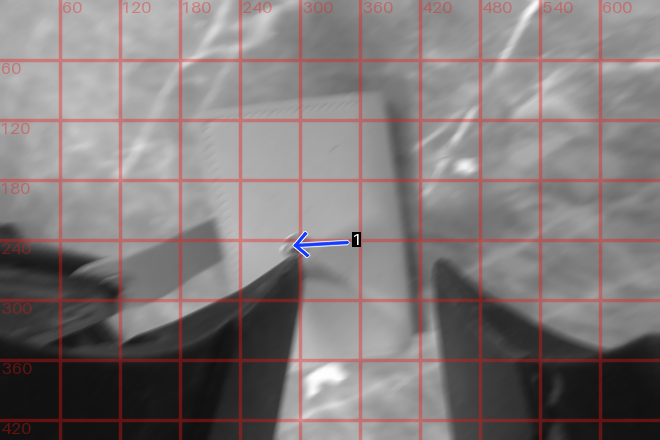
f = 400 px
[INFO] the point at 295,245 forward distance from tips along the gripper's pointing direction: 0.3 inches
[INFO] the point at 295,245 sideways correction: left: 1.1 inches
